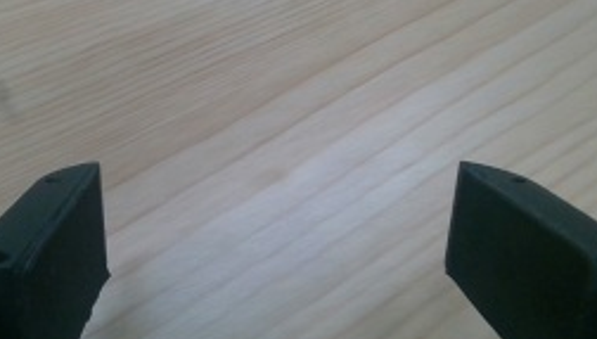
1. For this image, determine the depth of the spot at x=425, y=8. In m, please. Roughly is fine. Number only.
0.18
2. Based on this photo, what's the distance between the spot at x=306, y=288 and the spot at x=536, y=259, in m? Roughly is fine. Number only.
0.06
3. Depth-wise, how much farther is the spot at x=363, y=209 than the spot at x=536, y=259, in m? Roughly is fine. Number only.
0.06
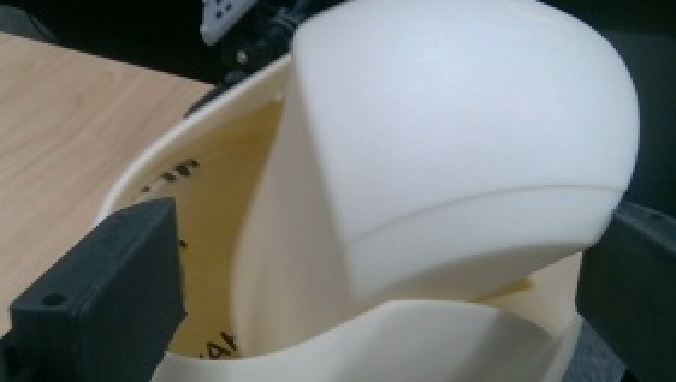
4. For this image, determine the depth of the spot at x=448, y=351. In m, please. Roughly is fine. Number only.
0.09
5. Based on this photo, what's the distance between the spot at x=39, y=87 and the spot at x=617, y=327, in m? Roughly is fine. Number only.
0.46
6. Depth-wise, how much farther is the spot at x=39, y=87 than the spot at x=6, y=270, in m? Roughly is fine. Number only.
0.14
